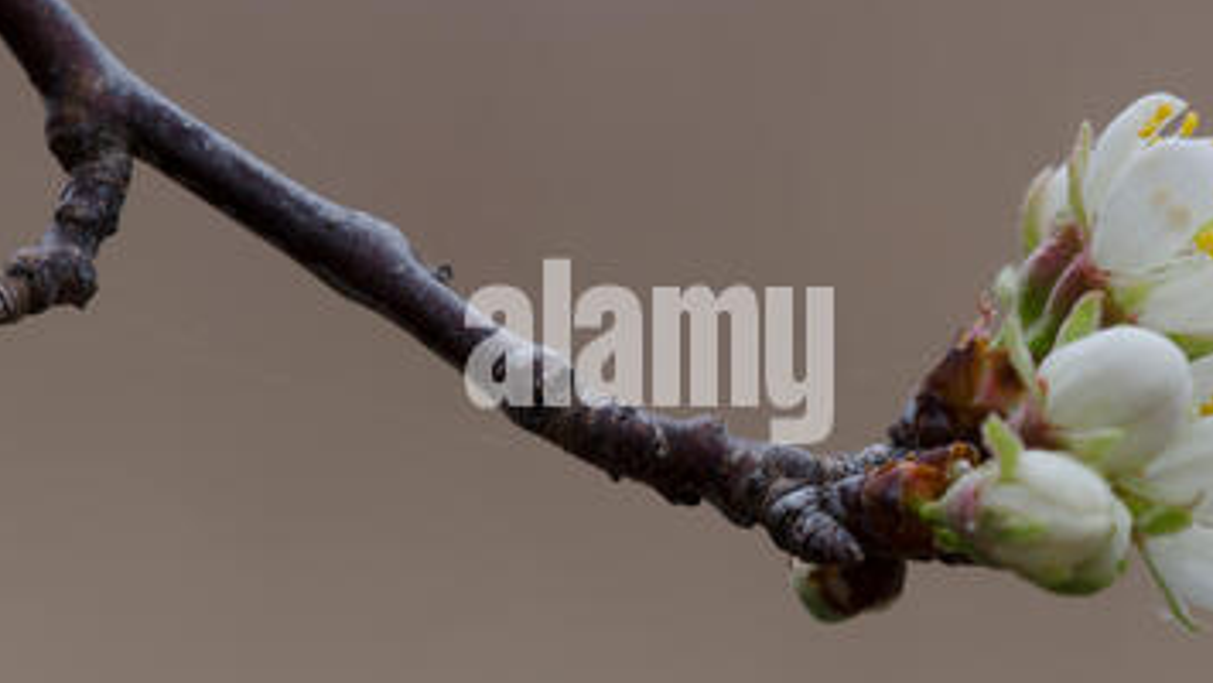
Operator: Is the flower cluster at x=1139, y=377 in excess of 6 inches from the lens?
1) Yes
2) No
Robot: 2
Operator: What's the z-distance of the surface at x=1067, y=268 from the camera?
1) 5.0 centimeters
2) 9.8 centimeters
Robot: 2
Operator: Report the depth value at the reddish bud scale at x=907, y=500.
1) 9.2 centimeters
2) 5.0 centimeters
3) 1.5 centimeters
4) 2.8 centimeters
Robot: 1
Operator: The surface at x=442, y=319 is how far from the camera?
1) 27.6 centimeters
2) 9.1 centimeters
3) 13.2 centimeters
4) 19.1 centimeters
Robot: 2
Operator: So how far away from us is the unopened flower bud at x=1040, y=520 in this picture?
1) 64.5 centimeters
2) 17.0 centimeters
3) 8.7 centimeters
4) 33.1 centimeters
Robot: 3
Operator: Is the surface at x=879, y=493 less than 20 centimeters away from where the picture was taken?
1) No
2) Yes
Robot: 2
